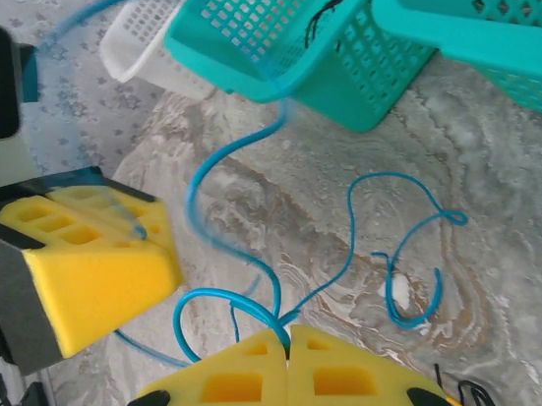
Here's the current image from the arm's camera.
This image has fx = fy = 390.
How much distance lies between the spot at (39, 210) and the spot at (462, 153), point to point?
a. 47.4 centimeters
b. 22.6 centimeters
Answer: b
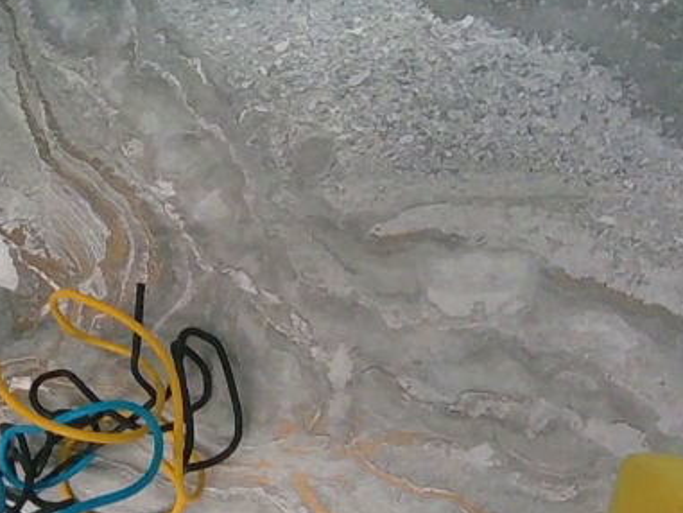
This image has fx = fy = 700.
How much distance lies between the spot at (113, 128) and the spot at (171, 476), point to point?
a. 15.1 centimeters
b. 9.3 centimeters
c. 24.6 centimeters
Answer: b
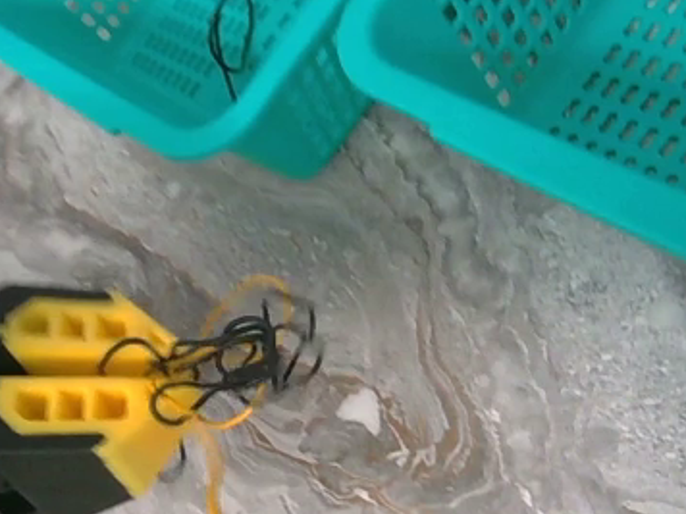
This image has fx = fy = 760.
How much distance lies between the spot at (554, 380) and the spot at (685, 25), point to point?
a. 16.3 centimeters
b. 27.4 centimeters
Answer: a
